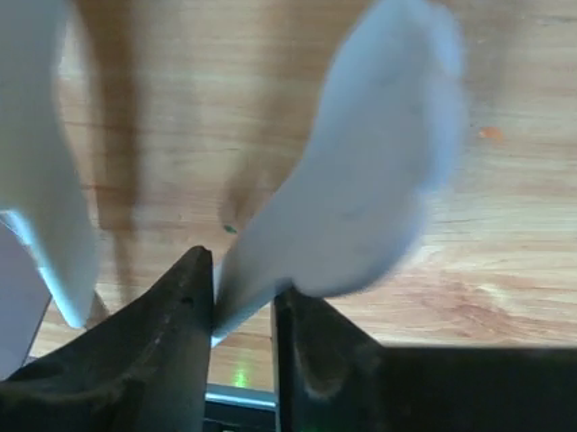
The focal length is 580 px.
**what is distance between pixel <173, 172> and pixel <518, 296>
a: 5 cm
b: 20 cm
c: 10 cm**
c

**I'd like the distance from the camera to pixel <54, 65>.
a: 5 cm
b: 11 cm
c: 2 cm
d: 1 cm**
b

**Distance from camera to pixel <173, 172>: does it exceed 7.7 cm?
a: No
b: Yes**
b

